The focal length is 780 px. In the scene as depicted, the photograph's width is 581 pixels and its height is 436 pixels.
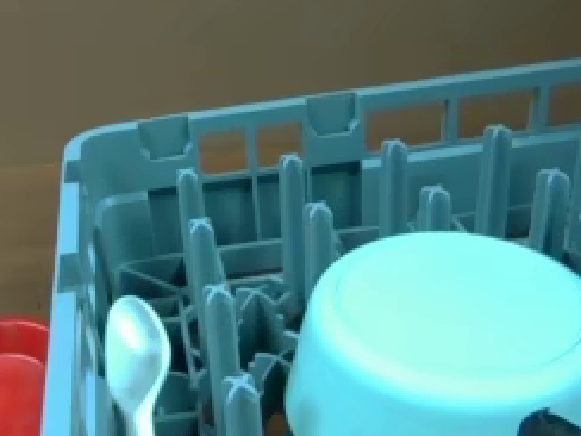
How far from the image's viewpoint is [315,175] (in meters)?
0.45

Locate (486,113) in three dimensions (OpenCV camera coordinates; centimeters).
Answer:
(11.1, -6.2, 47.6)

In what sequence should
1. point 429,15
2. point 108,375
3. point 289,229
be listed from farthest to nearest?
point 429,15
point 289,229
point 108,375

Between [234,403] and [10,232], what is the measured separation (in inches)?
13.29

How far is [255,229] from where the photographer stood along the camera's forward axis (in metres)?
0.46

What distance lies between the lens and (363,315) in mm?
276

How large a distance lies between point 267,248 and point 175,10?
22.6 centimetres

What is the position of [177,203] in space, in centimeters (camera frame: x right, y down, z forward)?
(-6.6, -0.8, 44.1)

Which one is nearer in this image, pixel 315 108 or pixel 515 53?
pixel 315 108

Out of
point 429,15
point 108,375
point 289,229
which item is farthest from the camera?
point 429,15

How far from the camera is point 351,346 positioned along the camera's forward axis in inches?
10.44

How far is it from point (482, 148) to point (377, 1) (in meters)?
0.20

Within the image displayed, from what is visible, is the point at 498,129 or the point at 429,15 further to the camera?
the point at 429,15

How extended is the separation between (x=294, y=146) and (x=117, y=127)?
10.3 cm

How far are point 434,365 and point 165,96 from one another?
1.342ft

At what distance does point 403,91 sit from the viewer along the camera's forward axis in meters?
0.44

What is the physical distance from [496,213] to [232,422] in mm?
241

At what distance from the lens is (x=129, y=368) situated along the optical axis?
0.32 metres

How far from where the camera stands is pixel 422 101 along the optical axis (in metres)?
0.45

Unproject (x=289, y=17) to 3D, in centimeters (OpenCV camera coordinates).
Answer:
(-0.2, -15.3, 59.1)

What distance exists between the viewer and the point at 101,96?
60.4 cm

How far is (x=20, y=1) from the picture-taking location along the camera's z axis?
56.2 cm
